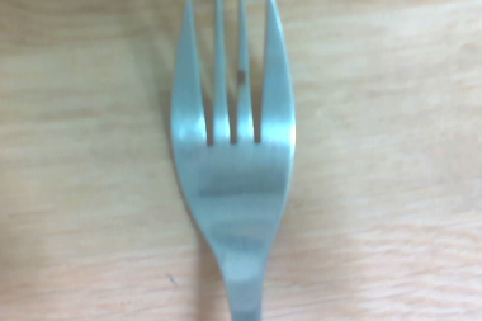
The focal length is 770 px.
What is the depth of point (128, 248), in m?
0.180
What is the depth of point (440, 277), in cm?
17.8
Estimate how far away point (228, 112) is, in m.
0.179
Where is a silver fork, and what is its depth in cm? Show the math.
Position in the image: (235, 183)
Edge pixels: (184, 193), (287, 193)
Span in pixels = 287 − 184 = 103 px
Actual span ≈ 2.3 cm
Depth = focal length × actual span ÷ span in pixels = 770 × 2.3 ÷ 103 = 17.2 cm
